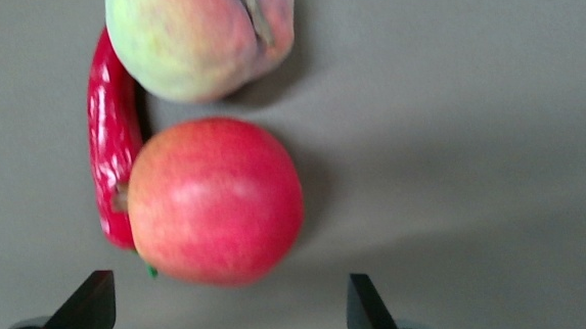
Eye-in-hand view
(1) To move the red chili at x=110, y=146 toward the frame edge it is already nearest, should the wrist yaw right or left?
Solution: right
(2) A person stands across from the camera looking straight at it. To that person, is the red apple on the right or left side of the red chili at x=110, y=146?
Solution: left
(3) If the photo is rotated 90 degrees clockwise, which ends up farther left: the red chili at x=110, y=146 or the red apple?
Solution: the red apple
